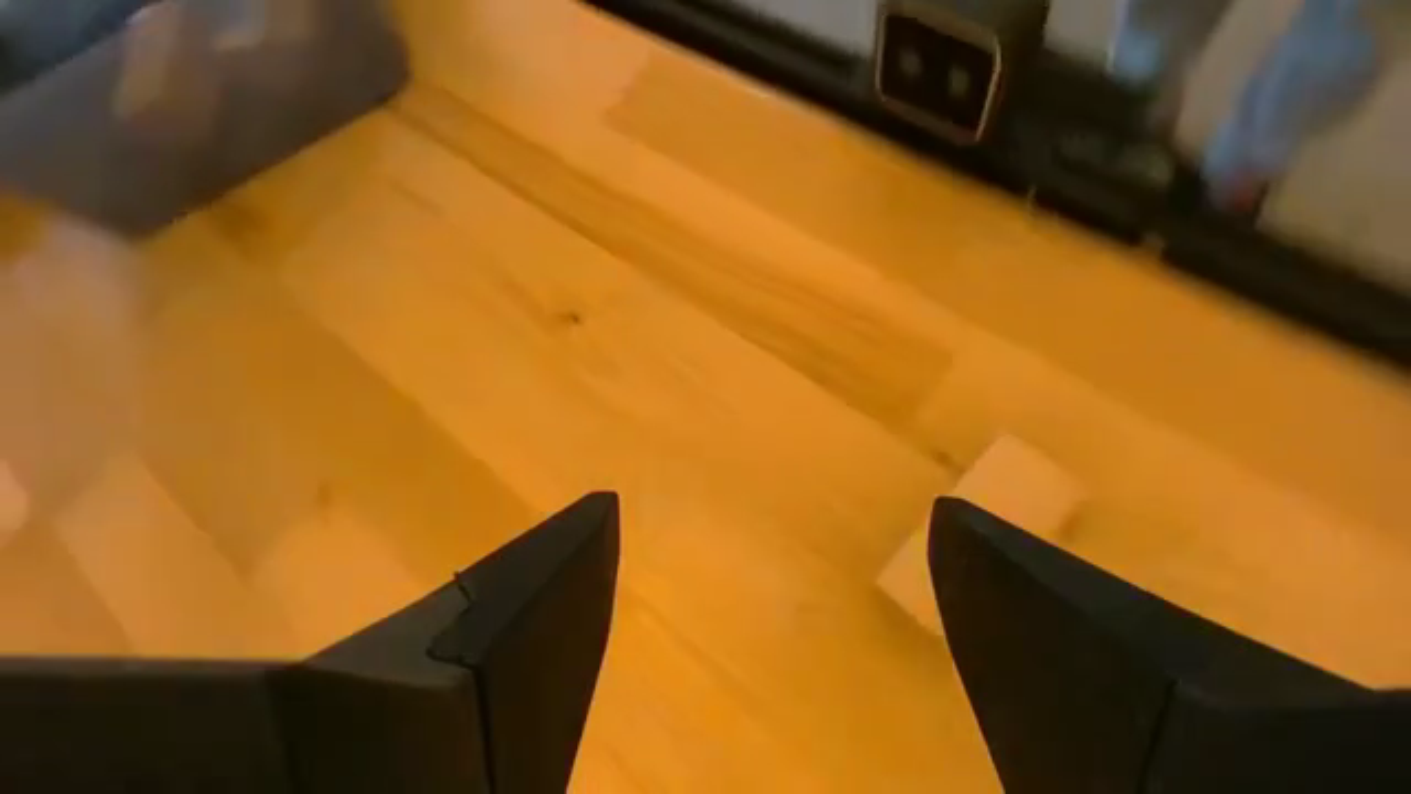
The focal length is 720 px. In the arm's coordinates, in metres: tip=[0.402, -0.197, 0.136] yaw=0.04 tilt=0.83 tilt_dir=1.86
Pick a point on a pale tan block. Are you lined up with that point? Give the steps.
Pale tan block: at (1017, 484)
Where the gripper would land if lowered straight down: (858, 646)
Error right in the image ≈ 0.056 m
Error up in the image ≈ 0.048 m
Image right, in the arm's axes = (cos(yaw), sin(yaw)) = (cos(0.04), sin(0.04)) = (0.999, 0.040)
Image up, in the arm's axes = (-sin(yaw), cos(yaw)) = (-0.040, 0.999)
Move = error right × image right + error up × image up = 0.056 × (0.999, 0.040) + 0.048 × (-0.040, 0.999) = (0.054, 0.050) m
Goal = tip + move = (0.402, -0.197) + (0.054, 0.050) = (0.456, -0.147) m
Length of the move = √(0.054² + 0.050²) = 0.074 m
Lined up (within 0.02 m)? 0.074 ≥ 0.02, so no
